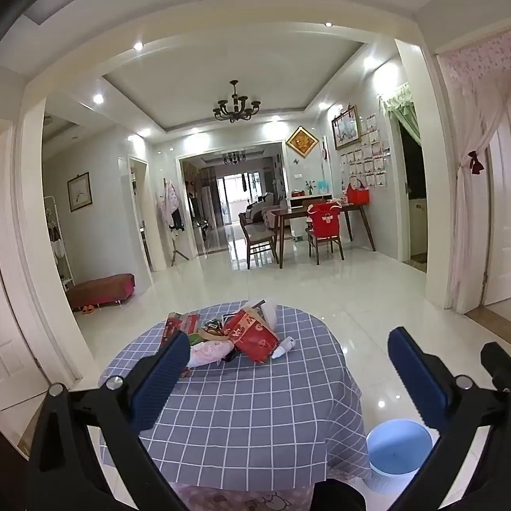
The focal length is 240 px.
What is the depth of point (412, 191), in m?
2.592
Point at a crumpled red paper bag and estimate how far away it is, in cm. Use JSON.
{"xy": [252, 335], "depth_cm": 41.7}
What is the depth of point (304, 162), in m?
4.510
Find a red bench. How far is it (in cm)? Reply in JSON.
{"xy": [101, 291], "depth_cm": 249.2}
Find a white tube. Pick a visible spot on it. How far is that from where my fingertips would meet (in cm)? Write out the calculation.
Where the fingertips would meet: at (287, 324), depth: about 13.1 cm
White tube: at (283, 348), depth: about 42.0 cm
Ahead = object depth - fingertip depth = 42.0 - 13.1 = 28.9 cm
Right of the fingertips: about -0.8 cm
Down from the fingertips: about 12.3 cm
Straight-line distance = sqrt(ahead^2 + right^2 + down^2) = sqrt(28.9^2 + (-0.8)^2 + 12.3^2) = 31.4 cm
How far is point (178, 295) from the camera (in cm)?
270.9
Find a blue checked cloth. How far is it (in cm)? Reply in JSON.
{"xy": [247, 412], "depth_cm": 29.3}
